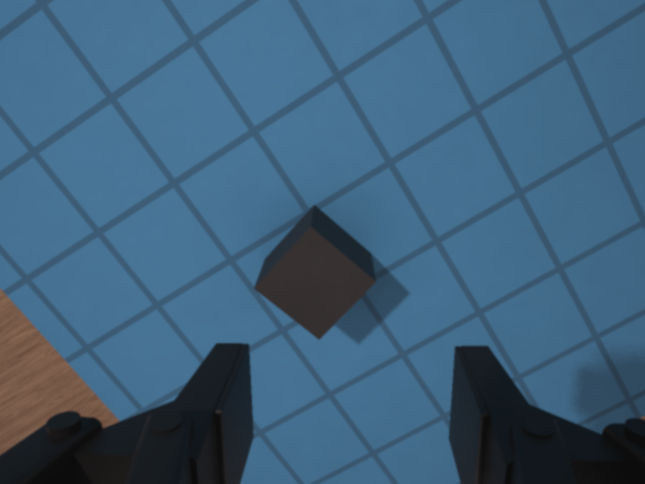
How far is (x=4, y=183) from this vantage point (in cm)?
28.3

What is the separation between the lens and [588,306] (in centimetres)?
29.6

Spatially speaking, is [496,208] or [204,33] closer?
[204,33]

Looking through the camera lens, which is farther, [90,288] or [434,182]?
[90,288]

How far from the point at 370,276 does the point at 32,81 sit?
18.8 cm

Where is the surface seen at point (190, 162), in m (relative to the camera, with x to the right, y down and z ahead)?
(-0.067, -0.040, 0.277)

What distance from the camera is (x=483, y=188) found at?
10.89 inches

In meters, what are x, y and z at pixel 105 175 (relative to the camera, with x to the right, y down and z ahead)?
(-0.110, -0.034, 0.280)

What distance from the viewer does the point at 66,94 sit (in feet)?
0.879

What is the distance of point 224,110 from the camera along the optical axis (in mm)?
268

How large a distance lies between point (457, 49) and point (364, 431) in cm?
22.2

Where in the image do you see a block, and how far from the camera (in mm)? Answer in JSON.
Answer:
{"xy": [316, 273], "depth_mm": 250}

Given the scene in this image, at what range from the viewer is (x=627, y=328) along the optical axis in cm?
30.0

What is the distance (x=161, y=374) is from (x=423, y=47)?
229 mm

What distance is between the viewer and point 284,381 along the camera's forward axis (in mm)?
315

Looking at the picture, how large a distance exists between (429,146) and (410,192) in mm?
25

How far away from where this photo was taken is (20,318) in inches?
52.97

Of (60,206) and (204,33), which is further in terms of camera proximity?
(60,206)
